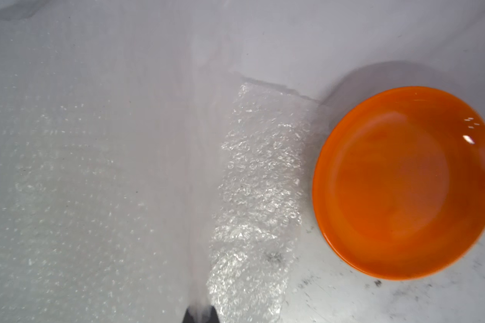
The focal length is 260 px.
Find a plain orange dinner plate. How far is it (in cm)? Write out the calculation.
Position in the image: (406, 183)
Opposite edges: (330, 134), (482, 232)
Size in pixels = sqrt((482 - 330)**2 + (232 - 134)**2) = 181 px
Real size ~ 14.7 cm
Distance = focal length * real size / size in pixels = 260 * 14.7 / 181 = 21.1 cm
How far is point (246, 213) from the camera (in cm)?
24.2
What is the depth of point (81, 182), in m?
0.249
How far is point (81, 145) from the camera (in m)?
0.246
